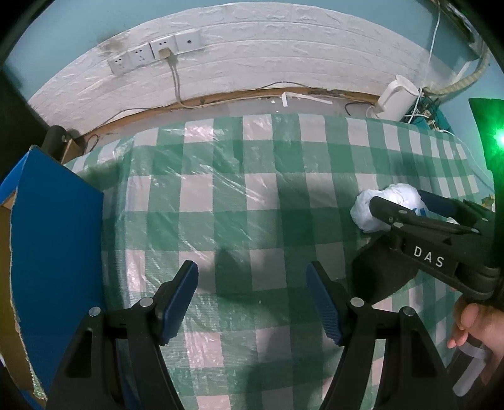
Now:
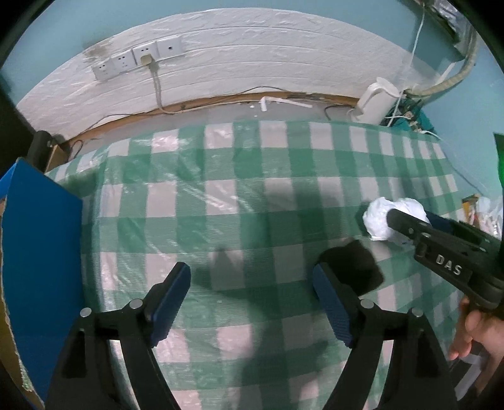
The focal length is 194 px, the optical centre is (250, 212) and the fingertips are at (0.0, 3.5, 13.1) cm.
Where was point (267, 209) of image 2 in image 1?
[309, 205]
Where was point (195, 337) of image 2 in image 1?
[232, 341]
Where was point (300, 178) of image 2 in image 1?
[339, 175]
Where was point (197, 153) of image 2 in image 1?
[235, 144]
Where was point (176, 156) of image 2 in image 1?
[212, 147]
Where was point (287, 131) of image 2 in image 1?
[325, 126]
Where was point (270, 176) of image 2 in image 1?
[311, 171]
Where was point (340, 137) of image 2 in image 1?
[375, 134]
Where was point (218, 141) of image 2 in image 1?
[256, 133]
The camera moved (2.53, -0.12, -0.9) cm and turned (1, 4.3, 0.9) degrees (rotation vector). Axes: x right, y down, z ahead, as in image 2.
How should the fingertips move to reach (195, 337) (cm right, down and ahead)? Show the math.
Same point in image 1: (232, 341)
Lens distortion: too large to triangulate
Depth ≈ 14.3 cm
Right of the camera ≈ -5.0 cm
Down from the camera ≈ 11.2 cm
From the fingertips = (right, down, depth) - fingertips = (-5.0, 11.2, 14.3) - (0.0, 3.5, 13.1) = (-5.0, 7.7, 1.2) cm
Between the fingers? no
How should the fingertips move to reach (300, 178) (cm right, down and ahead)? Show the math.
Same point in image 1: (339, 175)
Lens distortion: too large to triangulate
Depth ≈ 20.1 cm
Right of the camera = (x - centre x) · depth / focal length = (300 - 250) · 20.1 / 194 = 5.2 cm
Down from the camera = (y - centre y) · depth / focal length = (178 - 212) · 20.1 / 194 = -3.5 cm
From the fingertips = (right, down, depth) - fingertips = (5.2, -3.5, 20.1) - (0.0, 3.5, 13.1) = (5.2, -7.0, 7.0) cm
Between the fingers? no
